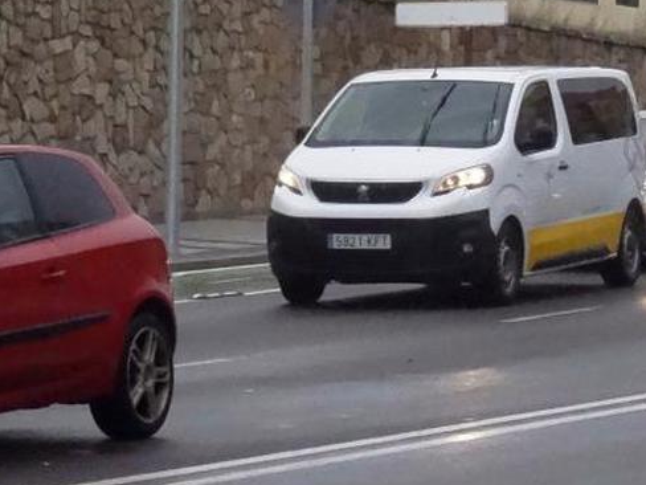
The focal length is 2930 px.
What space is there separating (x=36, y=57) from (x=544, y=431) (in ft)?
62.1

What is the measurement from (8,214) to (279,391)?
11.7ft

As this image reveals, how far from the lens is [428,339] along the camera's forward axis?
66.9 feet

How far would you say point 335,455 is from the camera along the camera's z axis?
1358 centimetres

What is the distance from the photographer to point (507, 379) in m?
17.6

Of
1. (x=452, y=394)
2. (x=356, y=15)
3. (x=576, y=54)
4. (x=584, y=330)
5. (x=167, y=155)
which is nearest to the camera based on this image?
(x=452, y=394)

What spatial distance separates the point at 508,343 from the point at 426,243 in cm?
268

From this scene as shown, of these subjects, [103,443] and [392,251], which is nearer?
[103,443]

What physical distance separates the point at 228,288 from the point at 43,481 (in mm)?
13368

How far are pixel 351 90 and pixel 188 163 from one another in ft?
37.6

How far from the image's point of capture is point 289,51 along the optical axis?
1507 inches

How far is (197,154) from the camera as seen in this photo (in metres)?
36.0

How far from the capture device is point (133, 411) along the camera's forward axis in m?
14.0

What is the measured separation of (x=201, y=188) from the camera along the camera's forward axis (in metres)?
36.2

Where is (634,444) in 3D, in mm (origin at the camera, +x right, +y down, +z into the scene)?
(1498, 970, 14190)

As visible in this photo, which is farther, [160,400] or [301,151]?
[301,151]

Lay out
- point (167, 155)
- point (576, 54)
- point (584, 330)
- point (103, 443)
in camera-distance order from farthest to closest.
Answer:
1. point (576, 54)
2. point (167, 155)
3. point (584, 330)
4. point (103, 443)

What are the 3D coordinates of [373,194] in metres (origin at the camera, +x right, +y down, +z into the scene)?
(0.40, -0.38, 22.85)

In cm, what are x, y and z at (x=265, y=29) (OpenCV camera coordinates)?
(-74, -274, 3777)

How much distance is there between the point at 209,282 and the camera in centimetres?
2651

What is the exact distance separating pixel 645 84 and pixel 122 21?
2070cm

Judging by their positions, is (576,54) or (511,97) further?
(576,54)

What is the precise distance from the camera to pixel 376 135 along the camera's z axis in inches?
935
